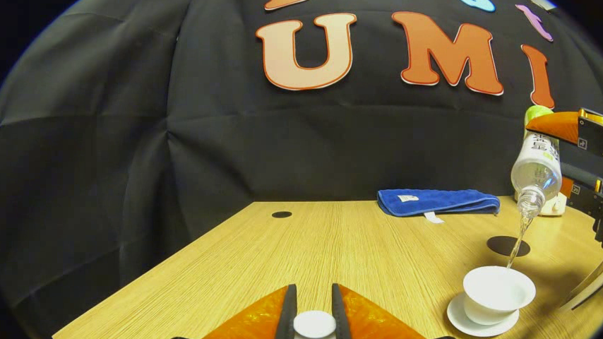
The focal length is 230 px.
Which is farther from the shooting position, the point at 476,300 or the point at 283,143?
the point at 283,143

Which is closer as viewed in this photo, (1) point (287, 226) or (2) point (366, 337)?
(2) point (366, 337)

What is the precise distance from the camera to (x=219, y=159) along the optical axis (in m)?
0.693

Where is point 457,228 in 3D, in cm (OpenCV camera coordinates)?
(35.8, 14.2, 41.0)

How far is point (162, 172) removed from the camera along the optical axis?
0.616 m

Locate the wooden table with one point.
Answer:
(311, 253)

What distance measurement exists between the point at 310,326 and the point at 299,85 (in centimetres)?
66.8

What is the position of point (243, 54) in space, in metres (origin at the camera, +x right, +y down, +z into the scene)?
(-0.189, -0.429, 0.628)

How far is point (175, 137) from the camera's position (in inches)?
25.94

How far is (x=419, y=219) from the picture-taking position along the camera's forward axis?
0.503 metres

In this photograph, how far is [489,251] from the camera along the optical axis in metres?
0.277

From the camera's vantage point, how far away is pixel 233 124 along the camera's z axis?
2.209 feet

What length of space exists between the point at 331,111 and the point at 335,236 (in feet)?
1.329

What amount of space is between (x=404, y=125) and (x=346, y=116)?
177mm

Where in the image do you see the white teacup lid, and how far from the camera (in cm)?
(314, 325), 8.7 cm

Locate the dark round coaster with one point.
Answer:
(509,245)

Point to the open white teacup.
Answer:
[496, 289]

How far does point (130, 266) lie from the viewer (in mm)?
437

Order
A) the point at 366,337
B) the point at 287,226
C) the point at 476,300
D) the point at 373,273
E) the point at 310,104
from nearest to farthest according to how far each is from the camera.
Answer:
the point at 366,337 < the point at 476,300 < the point at 373,273 < the point at 287,226 < the point at 310,104

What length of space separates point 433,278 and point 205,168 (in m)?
0.696

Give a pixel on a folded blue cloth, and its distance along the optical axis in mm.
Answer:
(437, 201), 548 mm

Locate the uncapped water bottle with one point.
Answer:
(536, 169)

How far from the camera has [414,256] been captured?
32.3 centimetres
